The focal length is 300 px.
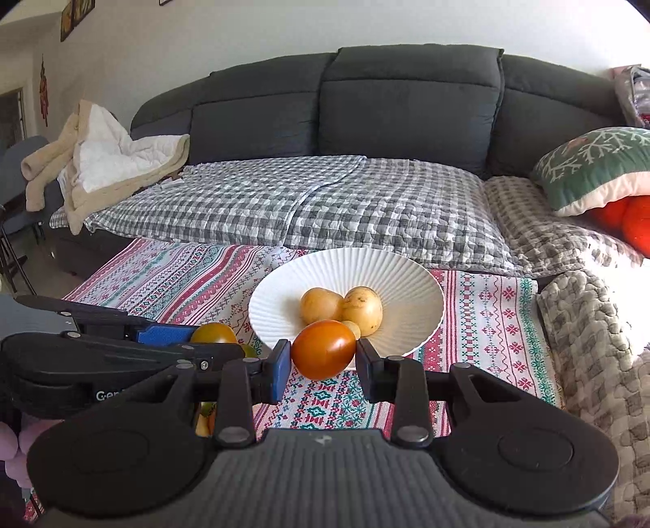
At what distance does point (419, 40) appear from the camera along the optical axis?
815 mm

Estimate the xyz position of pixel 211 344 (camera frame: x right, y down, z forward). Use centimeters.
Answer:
(-6.4, 4.0, 16.4)

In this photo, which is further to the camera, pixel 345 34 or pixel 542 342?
pixel 345 34

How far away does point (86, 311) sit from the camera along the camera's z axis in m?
0.146

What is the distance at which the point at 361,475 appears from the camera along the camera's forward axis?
0.148 feet

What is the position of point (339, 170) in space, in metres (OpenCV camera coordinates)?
(0.044, -0.269, 0.742)

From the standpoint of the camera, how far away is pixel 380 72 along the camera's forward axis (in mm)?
784

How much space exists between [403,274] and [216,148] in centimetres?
99.0

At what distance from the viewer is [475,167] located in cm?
75.6

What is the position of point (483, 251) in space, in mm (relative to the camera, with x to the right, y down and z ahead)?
(223, -34, 376)

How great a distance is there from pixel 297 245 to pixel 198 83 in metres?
1.181

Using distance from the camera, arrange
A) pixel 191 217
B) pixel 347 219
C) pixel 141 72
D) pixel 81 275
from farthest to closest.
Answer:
pixel 141 72
pixel 81 275
pixel 191 217
pixel 347 219

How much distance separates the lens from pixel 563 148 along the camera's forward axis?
0.411 metres

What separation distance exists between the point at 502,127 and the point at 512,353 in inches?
28.52

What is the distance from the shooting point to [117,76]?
1.291 metres

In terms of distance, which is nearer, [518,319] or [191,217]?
[518,319]

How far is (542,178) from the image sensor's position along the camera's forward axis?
0.459 m

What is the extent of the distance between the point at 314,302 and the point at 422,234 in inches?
8.30

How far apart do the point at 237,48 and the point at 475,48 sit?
40.15 inches

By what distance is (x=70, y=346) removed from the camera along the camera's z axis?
9.2 cm

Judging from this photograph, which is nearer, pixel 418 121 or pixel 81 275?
pixel 418 121

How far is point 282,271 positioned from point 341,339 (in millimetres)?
254

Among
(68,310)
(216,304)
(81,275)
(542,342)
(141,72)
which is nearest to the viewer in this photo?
(68,310)
